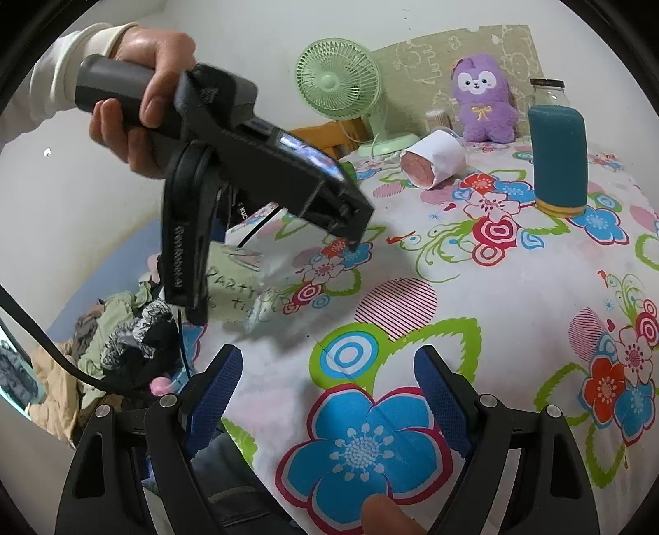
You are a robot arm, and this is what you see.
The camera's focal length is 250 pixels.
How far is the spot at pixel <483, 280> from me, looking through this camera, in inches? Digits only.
6.3
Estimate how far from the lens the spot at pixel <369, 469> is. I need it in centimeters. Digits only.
9.8
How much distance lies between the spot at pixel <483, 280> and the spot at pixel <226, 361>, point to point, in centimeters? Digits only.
17.2
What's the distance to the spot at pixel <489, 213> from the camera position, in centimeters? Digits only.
21.7
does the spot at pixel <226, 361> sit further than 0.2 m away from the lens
No
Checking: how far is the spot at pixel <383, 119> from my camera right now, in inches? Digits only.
21.3
